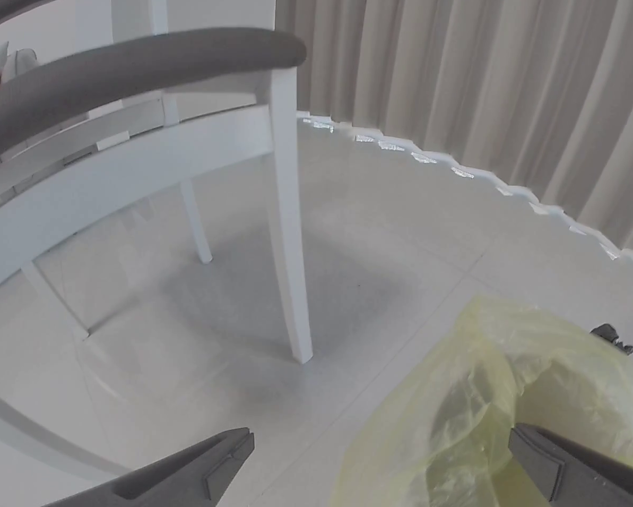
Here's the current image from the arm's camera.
Q: Please tell me the depth of the spot at (415, 100) as seen from the camera. (in centimetres) Tell me briefly.
A: 127 cm, roughly.
Q: Tell me the distance from the viewpoint to the spot at (379, 174). (in centimetres) Answer in a sentence.
A: It's about 110 cm away.
Q: Looking from the camera, how much further away is the spot at (158, 311) than the spot at (275, 480) in centimetres? Tell me briefly.
A: 25 cm more distance.
Q: Tell me the distance from the viewpoint to the spot at (230, 205). (in centimetres) Answer in a sentence.
A: It's about 90 cm away.
Q: Report the depth value at the spot at (380, 258). (in centimetres) Tell me briefly.
A: Maybe 67 cm.
